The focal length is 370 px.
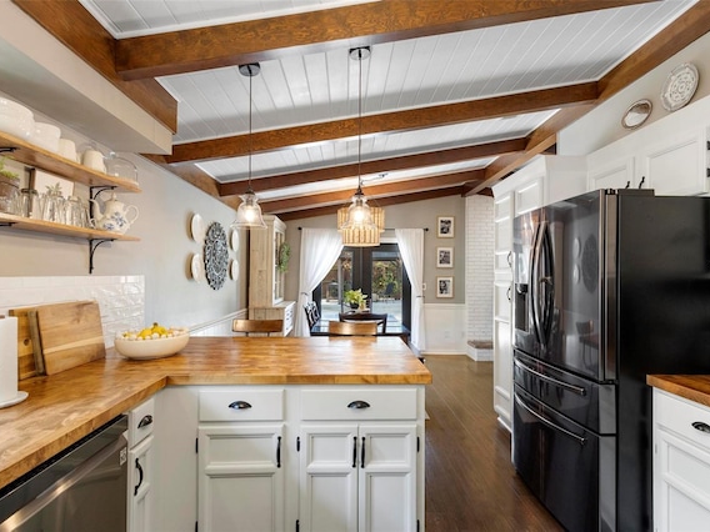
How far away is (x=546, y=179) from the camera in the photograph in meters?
2.74

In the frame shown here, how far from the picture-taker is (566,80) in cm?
283

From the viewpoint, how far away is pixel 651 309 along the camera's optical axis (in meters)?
1.77

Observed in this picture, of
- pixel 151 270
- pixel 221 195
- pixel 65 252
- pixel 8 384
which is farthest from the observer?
pixel 221 195

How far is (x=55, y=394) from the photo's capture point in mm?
1390

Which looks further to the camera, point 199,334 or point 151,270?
point 199,334

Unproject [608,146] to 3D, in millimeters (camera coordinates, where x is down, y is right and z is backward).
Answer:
(-825, 1748, -2529)

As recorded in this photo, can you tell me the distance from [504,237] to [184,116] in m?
2.82

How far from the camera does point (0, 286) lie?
1.50 metres

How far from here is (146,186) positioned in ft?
8.77

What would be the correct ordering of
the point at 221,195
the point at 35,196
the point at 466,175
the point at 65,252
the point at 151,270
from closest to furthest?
the point at 35,196
the point at 65,252
the point at 151,270
the point at 221,195
the point at 466,175

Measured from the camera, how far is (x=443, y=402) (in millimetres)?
3973

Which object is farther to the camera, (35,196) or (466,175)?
(466,175)

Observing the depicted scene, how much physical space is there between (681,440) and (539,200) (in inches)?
69.7

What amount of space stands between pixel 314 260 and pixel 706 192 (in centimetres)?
520

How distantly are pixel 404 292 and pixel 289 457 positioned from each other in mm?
5091

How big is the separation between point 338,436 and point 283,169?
10.3 ft

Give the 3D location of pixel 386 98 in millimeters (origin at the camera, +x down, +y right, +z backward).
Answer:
(-1235, 234, -2689)

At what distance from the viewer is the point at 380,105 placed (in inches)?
110

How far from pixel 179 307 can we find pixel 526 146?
4016 mm

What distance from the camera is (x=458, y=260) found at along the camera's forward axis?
643 centimetres

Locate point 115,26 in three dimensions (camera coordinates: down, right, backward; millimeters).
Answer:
(-1068, -1068, -1634)

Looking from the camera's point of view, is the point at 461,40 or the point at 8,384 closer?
the point at 8,384
